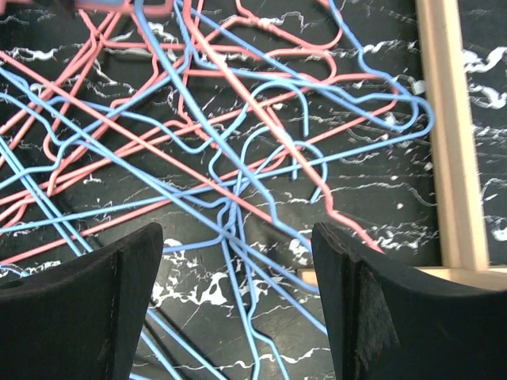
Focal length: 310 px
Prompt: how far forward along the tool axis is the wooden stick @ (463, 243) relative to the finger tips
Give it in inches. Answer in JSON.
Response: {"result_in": 1.7}

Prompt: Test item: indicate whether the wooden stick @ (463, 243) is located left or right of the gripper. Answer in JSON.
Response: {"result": "right"}

